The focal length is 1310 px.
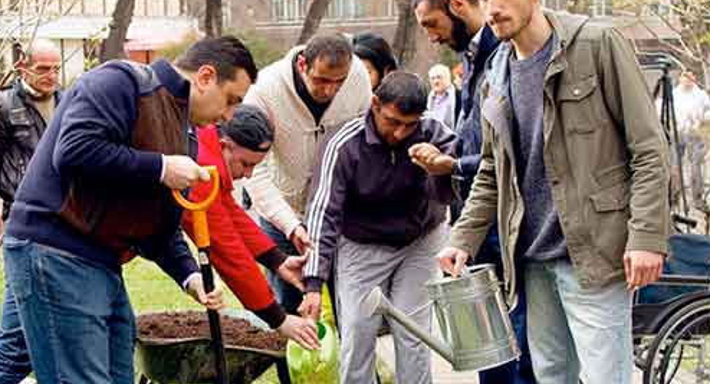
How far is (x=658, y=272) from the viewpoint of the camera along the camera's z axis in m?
3.91

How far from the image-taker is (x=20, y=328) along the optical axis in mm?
4626

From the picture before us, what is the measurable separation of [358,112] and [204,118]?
1.68 meters

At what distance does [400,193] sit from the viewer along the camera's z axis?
5437 millimetres

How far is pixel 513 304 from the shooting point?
4.32 metres

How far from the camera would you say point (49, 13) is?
565 centimetres

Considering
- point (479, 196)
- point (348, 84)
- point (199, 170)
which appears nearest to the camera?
point (199, 170)

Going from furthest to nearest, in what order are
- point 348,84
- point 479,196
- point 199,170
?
1. point 348,84
2. point 479,196
3. point 199,170

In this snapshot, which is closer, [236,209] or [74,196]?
[74,196]

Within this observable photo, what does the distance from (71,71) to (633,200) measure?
16071mm

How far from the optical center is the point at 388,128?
5323 mm

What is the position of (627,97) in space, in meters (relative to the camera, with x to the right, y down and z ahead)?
(0.82, -0.28, 3.98)

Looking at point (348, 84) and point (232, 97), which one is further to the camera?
point (348, 84)

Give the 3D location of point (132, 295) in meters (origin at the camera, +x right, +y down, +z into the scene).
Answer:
(-1.67, 0.78, 9.80)

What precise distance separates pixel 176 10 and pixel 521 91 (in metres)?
30.5

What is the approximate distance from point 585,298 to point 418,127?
1.52 metres

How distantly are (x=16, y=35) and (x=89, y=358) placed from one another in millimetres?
1953

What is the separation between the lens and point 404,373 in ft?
18.1

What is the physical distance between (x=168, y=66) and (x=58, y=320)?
0.86 metres

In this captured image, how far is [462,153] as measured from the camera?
211 inches

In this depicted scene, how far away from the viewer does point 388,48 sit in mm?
6347

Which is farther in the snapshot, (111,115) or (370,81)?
(370,81)

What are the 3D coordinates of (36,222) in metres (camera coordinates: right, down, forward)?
(-0.98, 0.09, 3.99)
